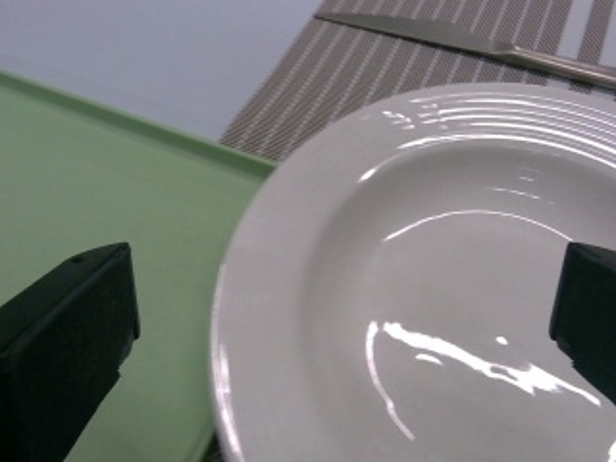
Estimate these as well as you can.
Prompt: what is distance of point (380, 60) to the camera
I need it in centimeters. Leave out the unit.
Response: 25

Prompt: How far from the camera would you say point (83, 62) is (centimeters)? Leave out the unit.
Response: 28

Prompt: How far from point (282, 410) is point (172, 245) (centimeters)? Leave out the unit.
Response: 10

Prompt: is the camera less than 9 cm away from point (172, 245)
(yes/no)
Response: no

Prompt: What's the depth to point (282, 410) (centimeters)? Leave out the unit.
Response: 14

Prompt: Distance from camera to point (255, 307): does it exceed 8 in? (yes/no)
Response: no

